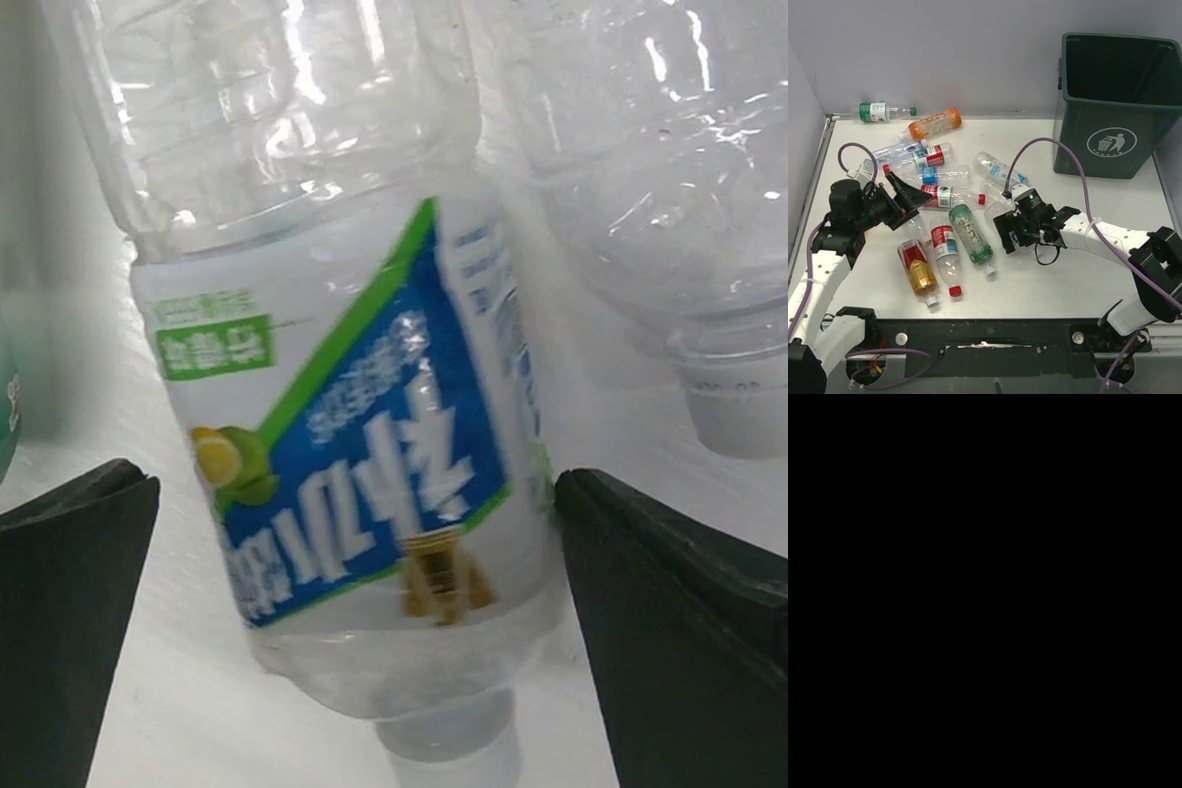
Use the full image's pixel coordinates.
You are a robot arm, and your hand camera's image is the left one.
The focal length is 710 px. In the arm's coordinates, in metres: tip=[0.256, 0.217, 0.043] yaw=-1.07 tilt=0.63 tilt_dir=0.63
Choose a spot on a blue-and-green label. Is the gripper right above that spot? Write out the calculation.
Blue-and-green label: at (362, 412)
Spot straight below the gripper: (350, 477)
Gap right in the picture ~ 0.004 m
Gap up in the picture ~ 0.023 m
Picture right, in the arm's axes = (cos(yaw), sin(yaw)) = (cos(-1.07), sin(-1.07)) = (0.480, -0.877)
Picture up, in the arm's axes = (-sin(yaw), cos(yaw)) = (0.877, 0.480)
Move = gap right * picture right + gap up * picture up = 0.004 * (0.480, -0.877) + 0.023 * (0.877, 0.480) = (0.022, 0.008) m
New position = tip + move = (0.256, 0.217) + (0.022, 0.008) = (0.278, 0.225) m
Distance to move = sqrt(0.022**2 + 0.008**2) = 0.023 m
Lined up (within 0.02 m)? 0.023 >= 0.02, so no
